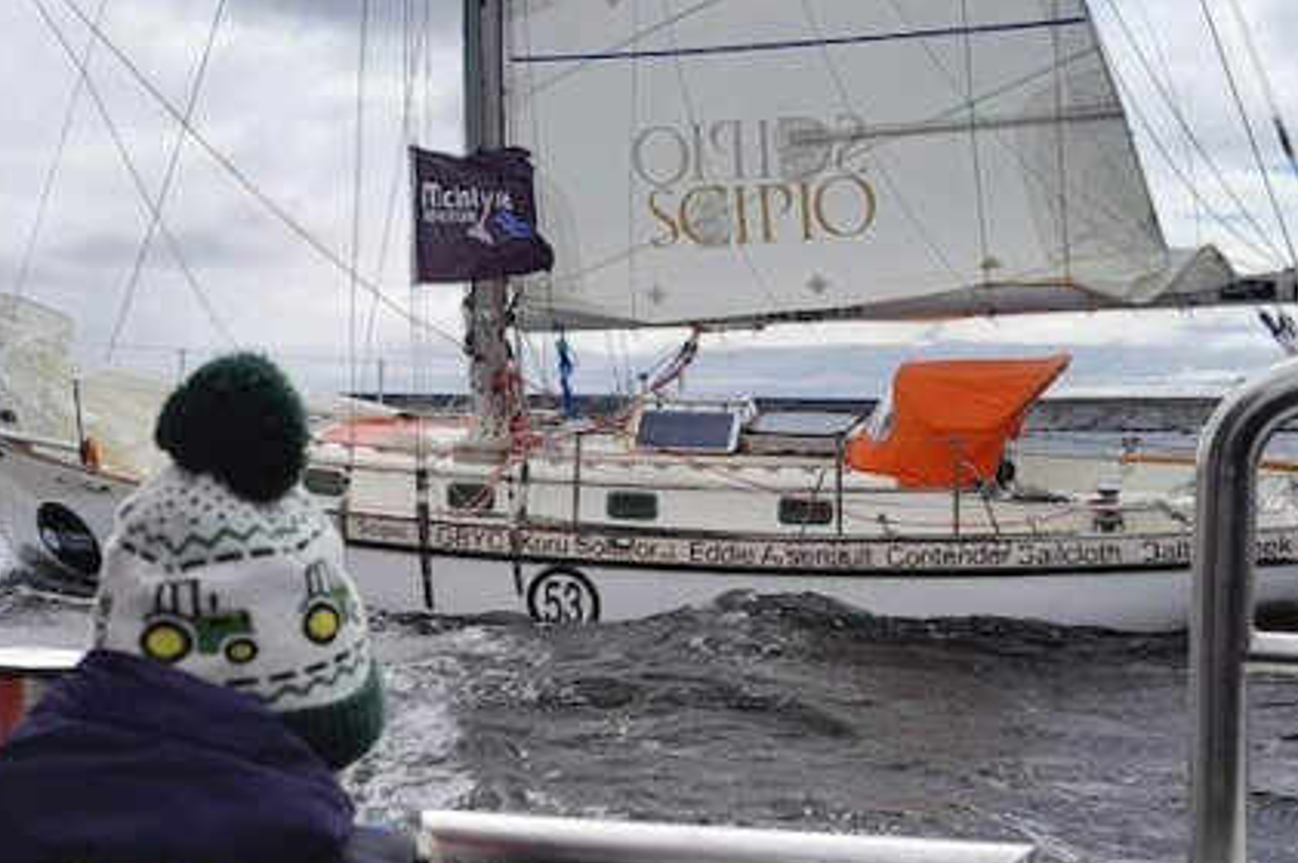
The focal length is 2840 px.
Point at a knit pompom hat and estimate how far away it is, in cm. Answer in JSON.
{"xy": [245, 565], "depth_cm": 188.3}
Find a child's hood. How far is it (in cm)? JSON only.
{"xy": [140, 781], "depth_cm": 177.2}
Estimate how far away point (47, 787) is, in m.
1.785
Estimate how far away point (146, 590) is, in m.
1.883
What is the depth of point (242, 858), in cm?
176.8
